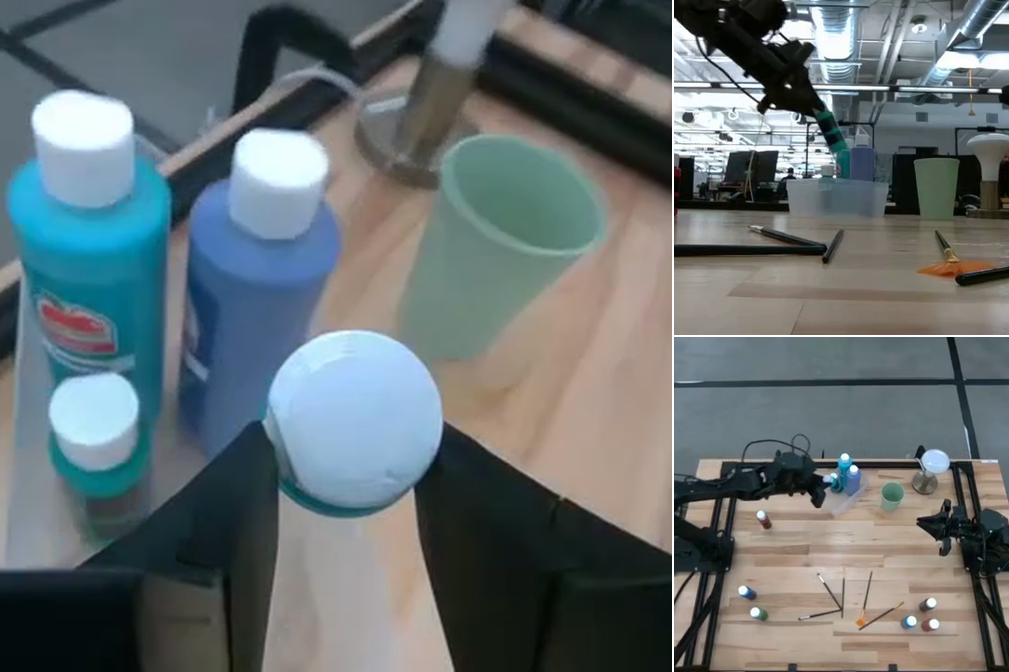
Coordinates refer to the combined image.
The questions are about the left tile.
(1) How much more distant than the surface at (315, 258) is the surface at (168, 174)? Report lengths in metres. Leave out the unit.
Solution: 0.173
(2) Which is closer: the tall teal bottle @ (92, 244), the surface at (501, 64)?
Solution: tall teal bottle @ (92, 244)
(3) please estimate depth for the surface at (505, 598)
Report lengths in metres. Leave out the unit.
Solution: 0.070
(4) Please estimate how far the surface at (505, 598) lies from the tall teal bottle @ (92, 244). Report lengths in metres. Leave out the unit.
Solution: 0.151
(5) Please compare the surface at (73, 464) and the surface at (4, 100) and say which is nearer to the camera.
Solution: surface at (73, 464)
